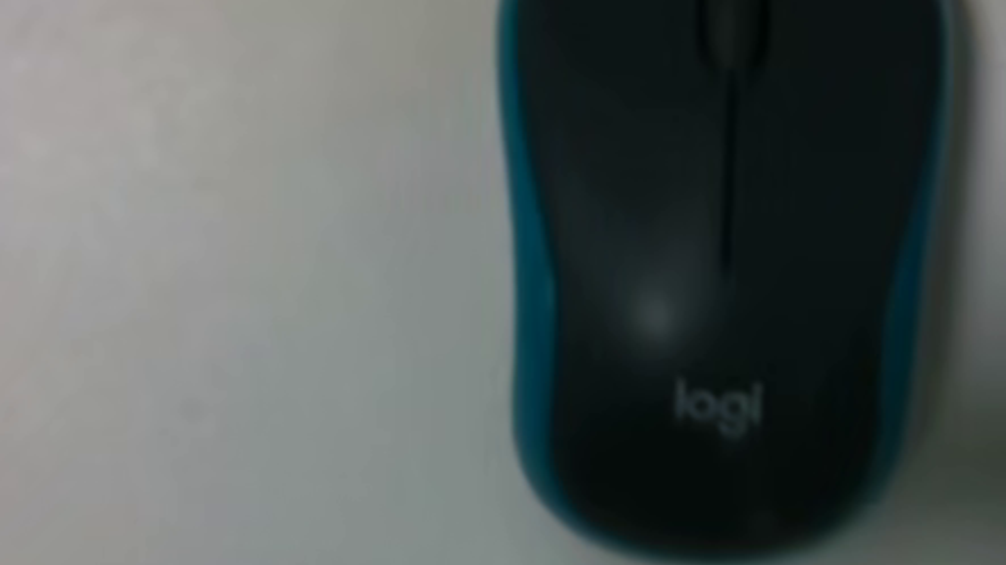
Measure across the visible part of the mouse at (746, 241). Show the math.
Actual size ≈ 5.3 cm
Edge pixels: (514, 241), (929, 241)
Apparent size = 929 - 514 = 415 px
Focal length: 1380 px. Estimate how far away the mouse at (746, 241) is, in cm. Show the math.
Depth = focal length · actual size / apparent size = 1380 · 5.3 / 415 = 17.6 cm
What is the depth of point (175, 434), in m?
0.214
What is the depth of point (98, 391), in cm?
21.2
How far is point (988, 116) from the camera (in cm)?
20.2
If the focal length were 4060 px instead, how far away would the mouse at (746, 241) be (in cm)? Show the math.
Depth = focal length · actual size / apparent size = 4060 · 5.3 / 415 = 51.9 cm
